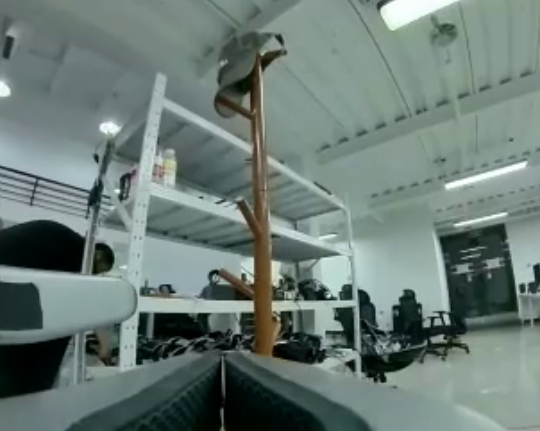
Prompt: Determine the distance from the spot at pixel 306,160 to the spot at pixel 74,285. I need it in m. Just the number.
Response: 3.3

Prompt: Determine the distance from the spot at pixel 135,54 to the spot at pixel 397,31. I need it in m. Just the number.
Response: 2.0

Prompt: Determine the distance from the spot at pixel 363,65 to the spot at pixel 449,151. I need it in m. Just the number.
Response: 2.1

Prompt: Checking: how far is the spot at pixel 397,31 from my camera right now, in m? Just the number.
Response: 1.8

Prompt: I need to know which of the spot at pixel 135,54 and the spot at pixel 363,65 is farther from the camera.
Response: spot at pixel 363,65

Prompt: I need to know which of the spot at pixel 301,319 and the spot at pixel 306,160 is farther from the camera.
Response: spot at pixel 306,160

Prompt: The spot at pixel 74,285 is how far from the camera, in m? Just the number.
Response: 0.1

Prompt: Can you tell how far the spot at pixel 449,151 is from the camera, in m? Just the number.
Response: 3.4

